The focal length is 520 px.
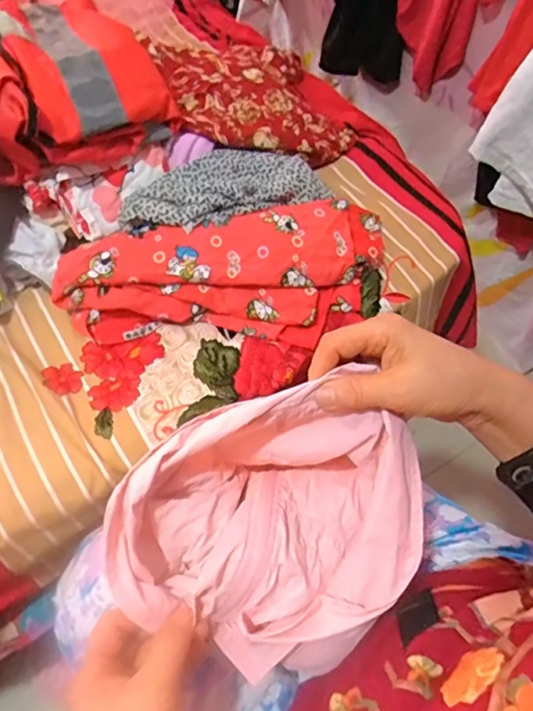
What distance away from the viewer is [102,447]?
0.501m

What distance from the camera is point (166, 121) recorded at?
0.584 meters

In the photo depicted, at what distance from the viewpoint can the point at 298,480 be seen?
1.383 ft

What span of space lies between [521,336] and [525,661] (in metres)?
0.967

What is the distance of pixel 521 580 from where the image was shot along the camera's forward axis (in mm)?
376

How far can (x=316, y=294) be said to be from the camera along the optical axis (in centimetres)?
57.4

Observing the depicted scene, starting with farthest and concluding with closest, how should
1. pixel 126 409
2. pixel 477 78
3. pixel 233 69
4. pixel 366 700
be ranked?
pixel 477 78 → pixel 233 69 → pixel 126 409 → pixel 366 700

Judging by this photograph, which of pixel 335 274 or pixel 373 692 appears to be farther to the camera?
pixel 335 274

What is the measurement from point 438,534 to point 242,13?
1.441 m

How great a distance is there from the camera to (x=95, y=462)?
49.4 cm

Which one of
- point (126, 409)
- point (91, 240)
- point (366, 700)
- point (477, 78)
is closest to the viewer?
point (366, 700)

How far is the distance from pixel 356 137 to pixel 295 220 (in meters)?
0.228

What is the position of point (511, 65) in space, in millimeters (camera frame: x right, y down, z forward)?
(349, -414, 735)

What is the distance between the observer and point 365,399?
34.2 cm

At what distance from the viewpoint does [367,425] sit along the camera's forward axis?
36.2cm

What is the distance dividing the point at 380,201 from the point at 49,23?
0.469 metres

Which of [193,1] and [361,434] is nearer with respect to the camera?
[361,434]

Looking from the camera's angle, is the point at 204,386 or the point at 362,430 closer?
the point at 362,430

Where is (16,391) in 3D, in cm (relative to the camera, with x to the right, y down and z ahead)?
(-25.2, 3.7, 52.2)

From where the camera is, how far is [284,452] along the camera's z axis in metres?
0.403

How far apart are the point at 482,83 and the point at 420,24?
0.565ft

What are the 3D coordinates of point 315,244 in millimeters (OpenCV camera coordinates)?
(54, -121, 566)

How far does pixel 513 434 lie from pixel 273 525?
0.178m
